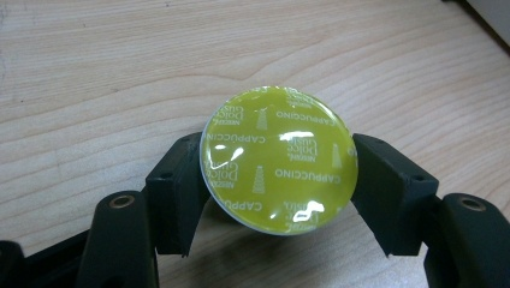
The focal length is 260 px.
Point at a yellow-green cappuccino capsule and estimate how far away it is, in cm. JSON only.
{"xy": [278, 159], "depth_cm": 7.7}
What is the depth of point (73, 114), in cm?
12.5
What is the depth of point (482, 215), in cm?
6.1
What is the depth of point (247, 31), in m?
0.160
